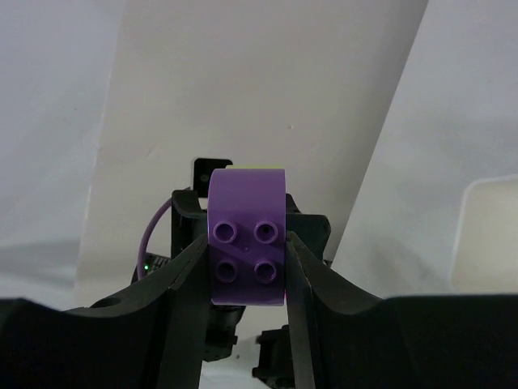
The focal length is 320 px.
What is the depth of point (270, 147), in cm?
69.2
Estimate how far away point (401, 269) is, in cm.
43.5
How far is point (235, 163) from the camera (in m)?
0.693
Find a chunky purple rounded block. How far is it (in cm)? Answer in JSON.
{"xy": [247, 198], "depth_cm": 13.0}
